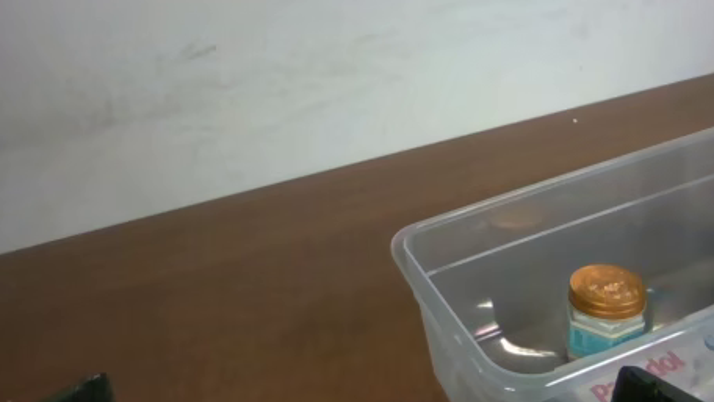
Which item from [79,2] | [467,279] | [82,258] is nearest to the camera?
[467,279]

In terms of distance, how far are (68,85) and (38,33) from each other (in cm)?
5.4

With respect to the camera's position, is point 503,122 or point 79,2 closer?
point 79,2

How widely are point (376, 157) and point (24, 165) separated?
400 millimetres

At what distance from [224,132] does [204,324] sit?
0.260 m

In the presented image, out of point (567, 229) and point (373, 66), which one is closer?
point (567, 229)

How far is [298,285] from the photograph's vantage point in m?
0.432

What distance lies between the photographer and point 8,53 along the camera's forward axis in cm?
52.1

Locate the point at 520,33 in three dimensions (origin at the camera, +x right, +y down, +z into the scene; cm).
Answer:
(19.7, -20.2, 61.3)

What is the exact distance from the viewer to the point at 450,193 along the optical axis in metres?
0.526

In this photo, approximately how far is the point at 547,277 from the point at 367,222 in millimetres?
209

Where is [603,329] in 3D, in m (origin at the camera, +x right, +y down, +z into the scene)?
(0.133, 0.069, 0.268)

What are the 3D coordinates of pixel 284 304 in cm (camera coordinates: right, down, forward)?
(-5.9, 8.4, 41.1)

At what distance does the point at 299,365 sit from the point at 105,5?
1.356ft

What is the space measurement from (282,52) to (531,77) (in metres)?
0.309

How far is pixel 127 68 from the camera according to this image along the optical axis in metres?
0.547

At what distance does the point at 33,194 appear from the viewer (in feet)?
1.910

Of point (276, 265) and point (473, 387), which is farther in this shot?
point (276, 265)

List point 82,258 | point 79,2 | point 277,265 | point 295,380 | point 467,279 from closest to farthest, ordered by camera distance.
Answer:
point 467,279 < point 295,380 < point 277,265 < point 79,2 < point 82,258

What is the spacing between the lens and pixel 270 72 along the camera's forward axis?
0.576m

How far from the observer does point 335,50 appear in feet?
1.905

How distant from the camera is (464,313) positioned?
0.323 meters

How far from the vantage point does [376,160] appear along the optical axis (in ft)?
2.096
